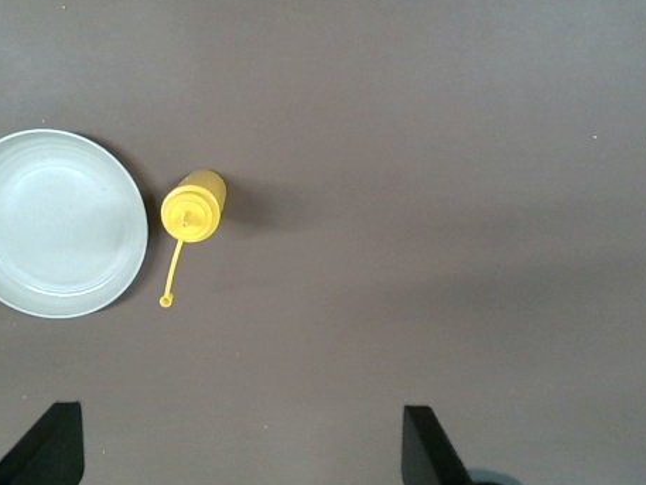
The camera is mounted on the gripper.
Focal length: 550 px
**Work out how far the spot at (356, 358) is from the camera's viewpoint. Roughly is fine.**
I'd say 25 inches.

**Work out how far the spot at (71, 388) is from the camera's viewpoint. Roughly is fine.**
I'd say 24 inches.

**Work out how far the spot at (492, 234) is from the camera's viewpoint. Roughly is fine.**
I'd say 24 inches.

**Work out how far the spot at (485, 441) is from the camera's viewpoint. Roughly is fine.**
I'd say 27 inches.

